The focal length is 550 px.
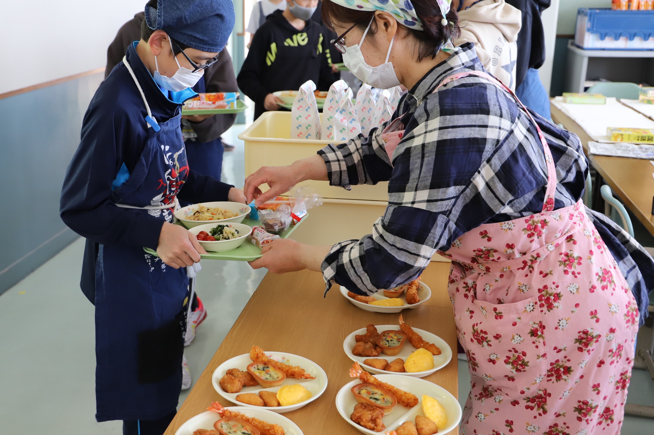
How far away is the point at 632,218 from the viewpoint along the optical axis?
2.78 meters

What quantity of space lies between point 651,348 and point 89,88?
3918 millimetres

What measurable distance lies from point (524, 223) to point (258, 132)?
1.17 m

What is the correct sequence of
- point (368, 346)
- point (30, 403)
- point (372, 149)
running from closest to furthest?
point (368, 346) → point (372, 149) → point (30, 403)

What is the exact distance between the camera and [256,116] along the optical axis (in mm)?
3547

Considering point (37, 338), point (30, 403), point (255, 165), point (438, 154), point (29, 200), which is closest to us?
point (438, 154)

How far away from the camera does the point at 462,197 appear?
0.99m

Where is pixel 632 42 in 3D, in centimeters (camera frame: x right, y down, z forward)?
(330, -189, 590)

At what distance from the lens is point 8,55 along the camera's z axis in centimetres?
305

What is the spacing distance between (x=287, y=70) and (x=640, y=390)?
2.54m

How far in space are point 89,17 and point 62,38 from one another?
17.5 inches

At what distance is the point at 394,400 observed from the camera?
1.07 meters

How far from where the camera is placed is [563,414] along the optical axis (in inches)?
46.1

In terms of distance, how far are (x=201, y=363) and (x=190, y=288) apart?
771mm

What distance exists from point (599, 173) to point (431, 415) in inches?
82.7

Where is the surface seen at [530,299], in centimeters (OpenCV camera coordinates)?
(41, 17, 111)

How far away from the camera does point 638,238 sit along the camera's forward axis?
102 inches

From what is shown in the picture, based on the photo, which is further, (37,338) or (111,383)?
(37,338)

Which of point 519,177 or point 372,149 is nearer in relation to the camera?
point 519,177

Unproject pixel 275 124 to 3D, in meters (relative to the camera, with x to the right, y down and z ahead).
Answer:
(-0.21, -0.37, 2.17)

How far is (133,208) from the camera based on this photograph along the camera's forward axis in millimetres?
1418

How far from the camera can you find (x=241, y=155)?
20.2 ft

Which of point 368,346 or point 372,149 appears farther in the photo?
point 372,149
